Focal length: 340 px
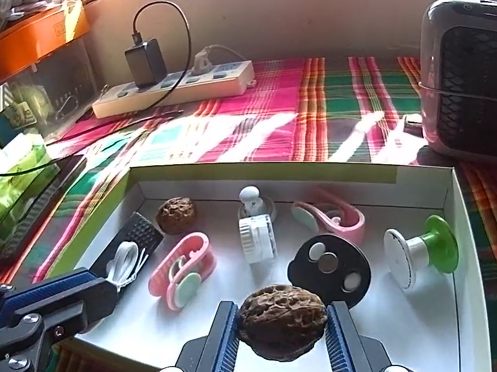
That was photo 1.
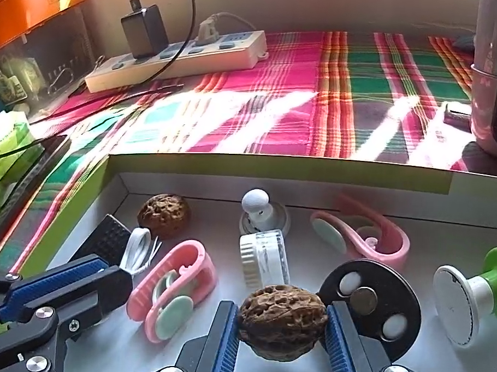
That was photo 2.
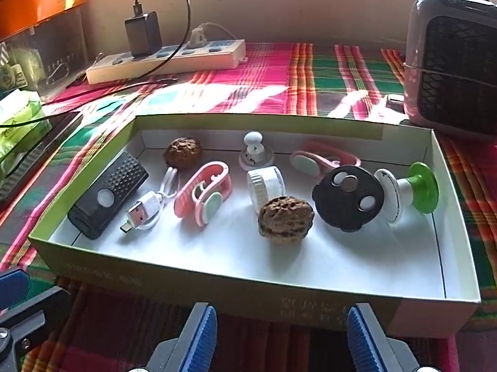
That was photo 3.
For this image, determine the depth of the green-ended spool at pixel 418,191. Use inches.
7.6 inches.
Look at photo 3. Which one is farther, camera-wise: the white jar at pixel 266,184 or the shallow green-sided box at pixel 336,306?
The white jar.
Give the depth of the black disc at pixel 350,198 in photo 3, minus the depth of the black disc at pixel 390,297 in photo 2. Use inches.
3.0 inches.
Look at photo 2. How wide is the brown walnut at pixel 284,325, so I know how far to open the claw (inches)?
1.2 inches.
